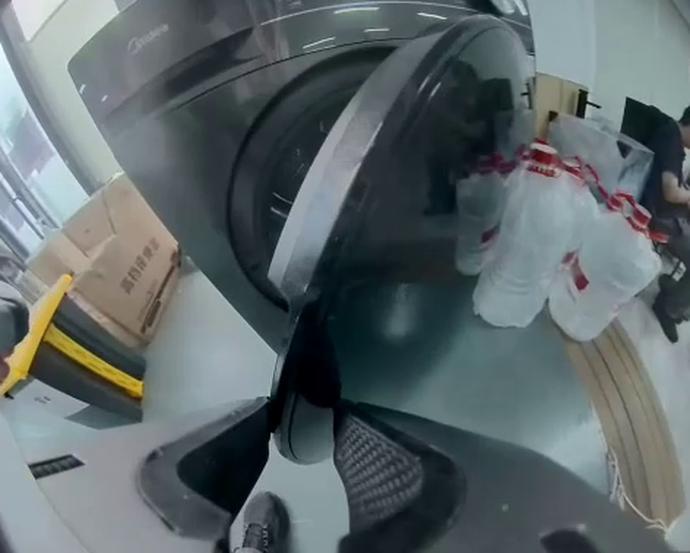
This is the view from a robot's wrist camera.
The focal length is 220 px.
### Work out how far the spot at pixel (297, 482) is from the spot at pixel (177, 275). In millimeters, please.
~1328 mm.

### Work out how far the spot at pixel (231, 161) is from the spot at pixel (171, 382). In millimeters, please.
~963 mm.

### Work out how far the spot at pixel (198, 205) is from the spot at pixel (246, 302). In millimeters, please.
~197 mm.

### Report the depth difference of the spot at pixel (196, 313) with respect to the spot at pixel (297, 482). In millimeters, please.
~475 mm.

